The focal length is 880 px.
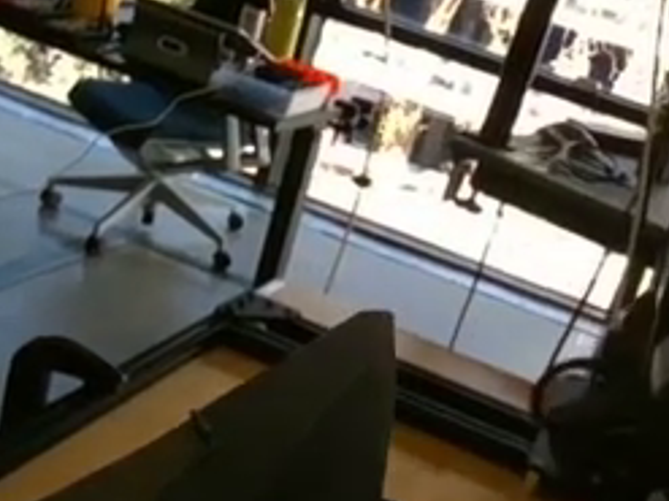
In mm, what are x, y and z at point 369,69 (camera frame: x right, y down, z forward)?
(154, -736, 3559)

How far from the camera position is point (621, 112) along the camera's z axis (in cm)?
317.2

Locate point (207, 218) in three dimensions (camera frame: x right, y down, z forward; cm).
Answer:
(-46.8, -13.1, 355.9)

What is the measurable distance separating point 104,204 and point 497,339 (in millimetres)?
1584

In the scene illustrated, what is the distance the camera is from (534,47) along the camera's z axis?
3.934 feet

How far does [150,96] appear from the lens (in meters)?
3.116

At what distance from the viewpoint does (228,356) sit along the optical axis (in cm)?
84.1

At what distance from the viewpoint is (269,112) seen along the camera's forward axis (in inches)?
85.66

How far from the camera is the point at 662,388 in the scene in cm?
50.1

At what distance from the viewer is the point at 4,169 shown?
3.705 meters

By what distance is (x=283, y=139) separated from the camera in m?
2.486

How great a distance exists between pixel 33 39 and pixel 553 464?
204.3 cm

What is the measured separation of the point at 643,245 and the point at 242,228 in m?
2.622

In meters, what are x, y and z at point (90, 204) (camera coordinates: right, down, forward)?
(-0.892, -0.181, 3.556)

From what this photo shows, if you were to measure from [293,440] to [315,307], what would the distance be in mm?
861

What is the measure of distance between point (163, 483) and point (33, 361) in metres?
0.683

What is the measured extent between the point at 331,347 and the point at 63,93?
429.1 centimetres

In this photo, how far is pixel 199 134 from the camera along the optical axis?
3.214 m
